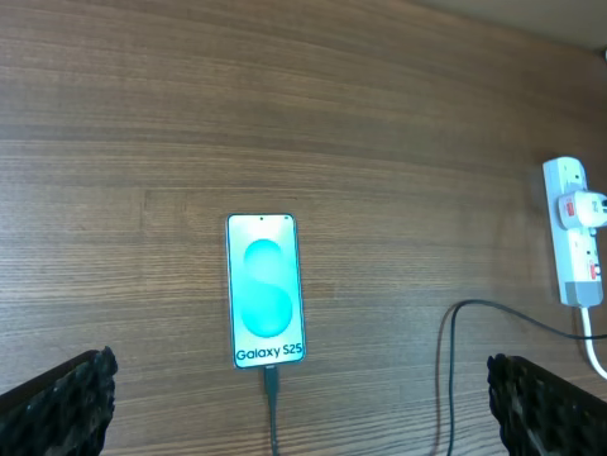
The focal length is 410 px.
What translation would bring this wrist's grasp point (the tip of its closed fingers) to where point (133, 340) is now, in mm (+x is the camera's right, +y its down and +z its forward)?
(-147, 63, 259)

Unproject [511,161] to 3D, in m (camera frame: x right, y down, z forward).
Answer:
(0.288, -0.092, 0.560)

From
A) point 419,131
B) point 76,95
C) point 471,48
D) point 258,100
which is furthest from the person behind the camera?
point 471,48

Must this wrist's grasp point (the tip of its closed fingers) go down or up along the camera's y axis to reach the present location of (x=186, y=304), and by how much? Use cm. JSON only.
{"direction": "down", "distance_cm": 3.6}

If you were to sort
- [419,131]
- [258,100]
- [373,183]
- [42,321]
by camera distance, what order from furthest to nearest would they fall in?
1. [419,131]
2. [373,183]
3. [258,100]
4. [42,321]

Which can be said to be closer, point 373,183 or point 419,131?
point 373,183

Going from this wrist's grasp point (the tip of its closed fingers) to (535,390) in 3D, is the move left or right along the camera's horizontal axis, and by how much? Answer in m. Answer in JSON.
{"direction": "right", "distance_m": 0.047}

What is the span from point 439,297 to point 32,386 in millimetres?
455

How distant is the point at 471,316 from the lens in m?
0.486

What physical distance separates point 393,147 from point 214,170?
0.715 ft

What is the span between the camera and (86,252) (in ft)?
1.161

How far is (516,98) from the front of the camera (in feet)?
1.932

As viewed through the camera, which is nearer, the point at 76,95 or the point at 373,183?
the point at 76,95

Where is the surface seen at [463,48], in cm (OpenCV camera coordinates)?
(22.4, -25.1, 56.8)

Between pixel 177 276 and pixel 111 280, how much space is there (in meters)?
0.055

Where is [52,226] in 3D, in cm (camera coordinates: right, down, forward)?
(-21.3, -0.2, 34.9)

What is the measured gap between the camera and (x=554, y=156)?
1.950 ft

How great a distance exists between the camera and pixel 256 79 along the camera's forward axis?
444mm

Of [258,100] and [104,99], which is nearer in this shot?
[104,99]

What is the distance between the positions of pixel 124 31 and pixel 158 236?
0.680 ft

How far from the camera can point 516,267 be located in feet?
1.728

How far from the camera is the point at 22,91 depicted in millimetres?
360

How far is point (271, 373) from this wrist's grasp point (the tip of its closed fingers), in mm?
311

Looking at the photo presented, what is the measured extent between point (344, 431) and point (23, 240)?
34.0 centimetres

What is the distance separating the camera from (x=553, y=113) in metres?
0.612

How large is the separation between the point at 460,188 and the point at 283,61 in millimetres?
267

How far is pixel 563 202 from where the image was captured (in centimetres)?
53.8
